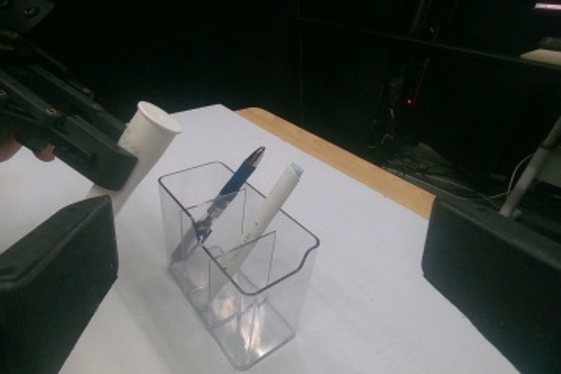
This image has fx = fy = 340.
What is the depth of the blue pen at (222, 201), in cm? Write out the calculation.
Actual size ≈ 11.3 cm
Opposite edges: (178, 259), (264, 148)
Apparent size = √((264 - 178)² + (259 - 148)²) = 140 px
Depth = focal length × actual size / apparent size = 340 × 11.3 / 140 = 27.4 cm
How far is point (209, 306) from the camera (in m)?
0.25
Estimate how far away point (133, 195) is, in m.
0.43
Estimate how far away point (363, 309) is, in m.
0.30
